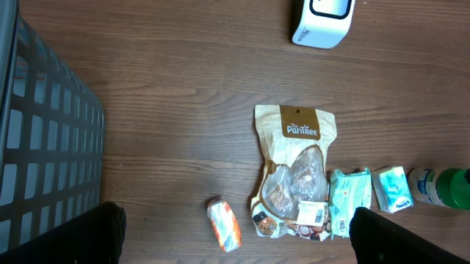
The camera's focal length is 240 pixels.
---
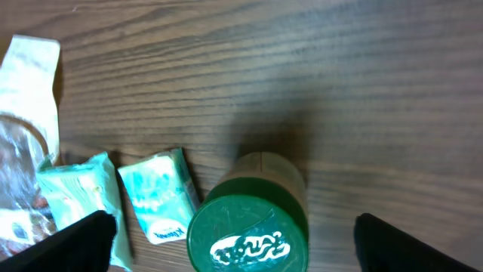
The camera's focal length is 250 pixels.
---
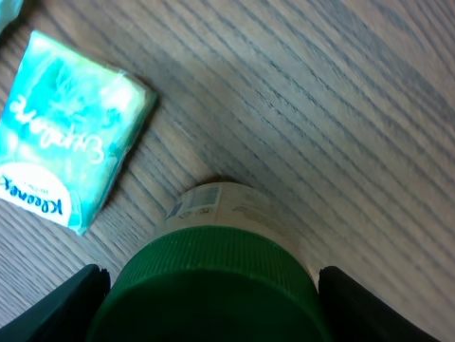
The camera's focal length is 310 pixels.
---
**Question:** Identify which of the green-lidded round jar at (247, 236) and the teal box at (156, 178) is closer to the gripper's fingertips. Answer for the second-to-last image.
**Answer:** the green-lidded round jar

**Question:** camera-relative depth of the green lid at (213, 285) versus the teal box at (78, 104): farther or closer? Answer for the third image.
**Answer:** closer

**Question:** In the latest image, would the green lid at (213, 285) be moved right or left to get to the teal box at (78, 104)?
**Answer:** left

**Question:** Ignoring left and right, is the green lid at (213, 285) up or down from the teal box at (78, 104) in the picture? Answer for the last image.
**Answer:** down

